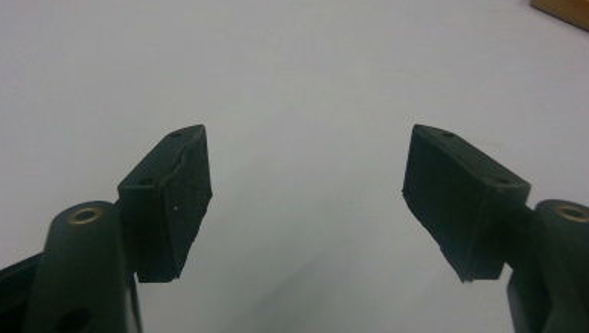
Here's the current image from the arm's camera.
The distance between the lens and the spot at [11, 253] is 14.0 cm.
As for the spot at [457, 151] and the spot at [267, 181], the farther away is the spot at [267, 181].
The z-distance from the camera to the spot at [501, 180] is 7.5 cm.
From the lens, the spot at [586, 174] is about 18.4 cm away.
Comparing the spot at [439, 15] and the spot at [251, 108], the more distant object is the spot at [439, 15].
